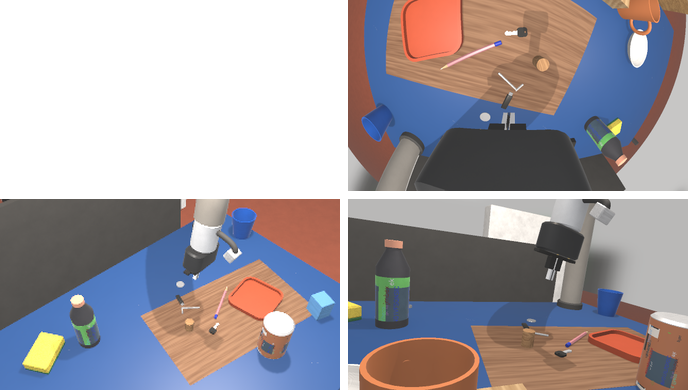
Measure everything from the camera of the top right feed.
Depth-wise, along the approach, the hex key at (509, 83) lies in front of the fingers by 11.9 centimeters.
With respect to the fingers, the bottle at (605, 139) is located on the right.
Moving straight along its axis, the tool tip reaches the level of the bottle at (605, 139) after 7.6 centimeters.
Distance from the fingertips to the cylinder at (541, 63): 11.7 centimeters.
